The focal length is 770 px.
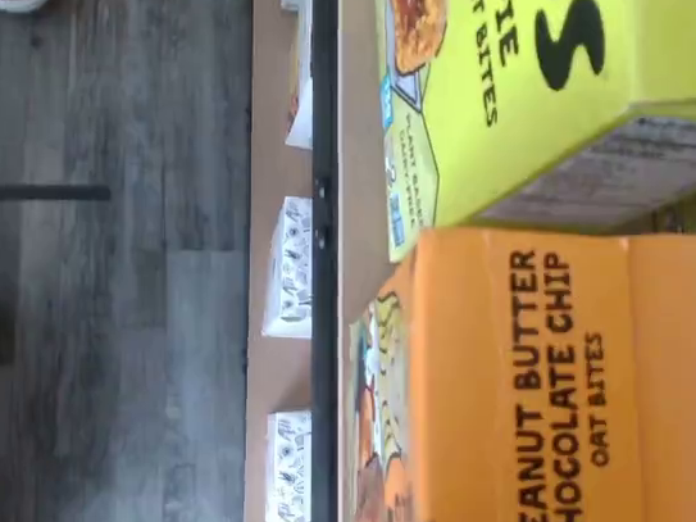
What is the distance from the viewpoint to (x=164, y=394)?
95.7 centimetres

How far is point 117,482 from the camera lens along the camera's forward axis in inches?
36.40

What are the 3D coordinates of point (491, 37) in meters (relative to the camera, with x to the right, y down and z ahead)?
(0.035, -0.055, 0.192)

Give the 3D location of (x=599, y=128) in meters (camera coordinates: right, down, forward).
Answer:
(0.048, -0.025, 0.149)

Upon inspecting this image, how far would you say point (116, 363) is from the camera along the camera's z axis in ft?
3.13

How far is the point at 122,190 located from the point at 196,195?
0.09 metres

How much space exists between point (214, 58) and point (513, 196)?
0.94 metres

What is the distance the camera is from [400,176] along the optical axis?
26.0 centimetres

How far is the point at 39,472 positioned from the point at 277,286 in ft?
1.28

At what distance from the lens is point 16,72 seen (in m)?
1.01

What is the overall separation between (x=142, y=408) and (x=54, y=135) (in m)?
0.36

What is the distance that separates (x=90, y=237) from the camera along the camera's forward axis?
0.98 m

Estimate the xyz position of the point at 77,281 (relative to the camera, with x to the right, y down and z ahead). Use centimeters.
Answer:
(-33.4, 2.6, 96.7)

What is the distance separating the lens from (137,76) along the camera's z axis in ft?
3.41

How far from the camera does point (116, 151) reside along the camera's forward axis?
3.317 ft

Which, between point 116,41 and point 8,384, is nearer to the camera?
point 8,384

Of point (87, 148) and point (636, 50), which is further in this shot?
point (87, 148)

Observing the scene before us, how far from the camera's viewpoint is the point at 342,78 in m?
0.29

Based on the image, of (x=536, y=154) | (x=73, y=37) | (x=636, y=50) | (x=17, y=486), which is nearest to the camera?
(x=636, y=50)

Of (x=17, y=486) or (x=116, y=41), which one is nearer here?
(x=17, y=486)

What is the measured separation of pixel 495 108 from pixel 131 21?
964mm

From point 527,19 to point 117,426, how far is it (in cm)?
86.6

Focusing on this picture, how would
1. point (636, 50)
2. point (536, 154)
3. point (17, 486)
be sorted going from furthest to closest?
1. point (17, 486)
2. point (536, 154)
3. point (636, 50)
